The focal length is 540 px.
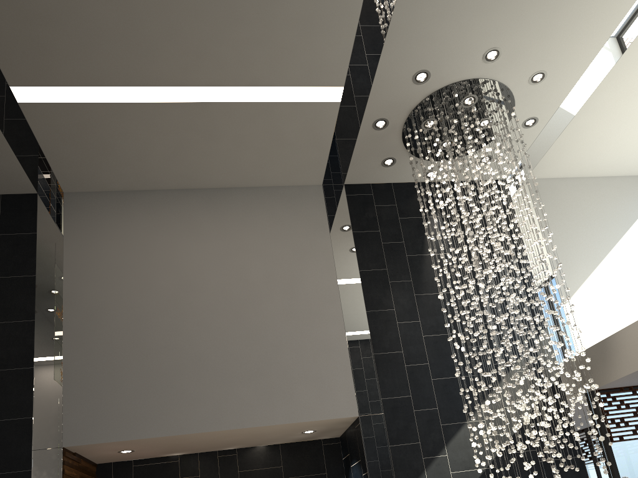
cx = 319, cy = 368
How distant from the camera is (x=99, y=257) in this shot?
20.8 ft

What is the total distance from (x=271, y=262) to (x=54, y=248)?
2.55 meters

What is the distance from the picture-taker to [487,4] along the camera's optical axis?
16.0ft

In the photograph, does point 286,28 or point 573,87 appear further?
point 573,87

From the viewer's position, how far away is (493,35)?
520 cm

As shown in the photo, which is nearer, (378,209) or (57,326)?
(57,326)

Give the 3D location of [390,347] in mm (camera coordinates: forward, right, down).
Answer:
(6499, 871, -246)

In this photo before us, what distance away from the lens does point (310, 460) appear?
724 centimetres

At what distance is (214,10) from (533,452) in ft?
18.3

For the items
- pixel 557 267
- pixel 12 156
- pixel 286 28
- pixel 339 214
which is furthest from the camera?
pixel 339 214

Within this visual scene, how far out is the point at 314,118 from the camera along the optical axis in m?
5.93

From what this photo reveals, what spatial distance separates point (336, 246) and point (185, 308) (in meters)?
2.05

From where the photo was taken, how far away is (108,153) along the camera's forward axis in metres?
6.02

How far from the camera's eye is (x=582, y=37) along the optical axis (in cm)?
537

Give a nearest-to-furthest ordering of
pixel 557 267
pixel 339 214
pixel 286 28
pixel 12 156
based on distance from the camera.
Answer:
1. pixel 286 28
2. pixel 557 267
3. pixel 12 156
4. pixel 339 214

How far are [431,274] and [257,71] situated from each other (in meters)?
3.13

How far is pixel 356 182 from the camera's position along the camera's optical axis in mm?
7127

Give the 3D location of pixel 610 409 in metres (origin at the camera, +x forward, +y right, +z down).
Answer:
(6.51, 3.54, 0.51)

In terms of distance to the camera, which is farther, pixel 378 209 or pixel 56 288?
pixel 378 209

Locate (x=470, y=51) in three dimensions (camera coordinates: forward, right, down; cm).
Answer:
(535, 150, -315)

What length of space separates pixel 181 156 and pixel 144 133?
0.51 m

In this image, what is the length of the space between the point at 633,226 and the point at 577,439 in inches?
178

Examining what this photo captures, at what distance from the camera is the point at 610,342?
6194mm
